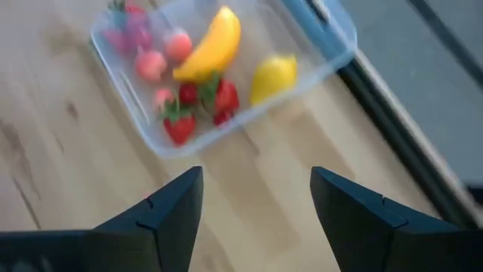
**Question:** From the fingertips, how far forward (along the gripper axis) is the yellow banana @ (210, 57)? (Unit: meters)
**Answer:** 0.164 meters.

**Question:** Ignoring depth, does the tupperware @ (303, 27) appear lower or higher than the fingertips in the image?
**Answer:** Higher.

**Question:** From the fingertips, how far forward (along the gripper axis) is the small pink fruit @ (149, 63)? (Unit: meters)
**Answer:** 0.162 meters.

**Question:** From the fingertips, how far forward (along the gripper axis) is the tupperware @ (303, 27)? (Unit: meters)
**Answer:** 0.214 meters.

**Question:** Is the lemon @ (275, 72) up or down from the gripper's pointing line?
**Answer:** Up.

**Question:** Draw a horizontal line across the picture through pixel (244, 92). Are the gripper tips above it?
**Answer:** No.

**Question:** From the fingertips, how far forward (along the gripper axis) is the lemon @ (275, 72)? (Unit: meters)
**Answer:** 0.150 meters.

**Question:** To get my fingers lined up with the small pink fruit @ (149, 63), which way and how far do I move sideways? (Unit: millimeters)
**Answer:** 104 millimeters to the left.

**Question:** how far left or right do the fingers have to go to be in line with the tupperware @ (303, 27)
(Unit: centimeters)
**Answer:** 6.0 centimeters to the right.

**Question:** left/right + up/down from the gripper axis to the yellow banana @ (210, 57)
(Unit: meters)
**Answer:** 0.043 meters to the left, 0.042 meters up.

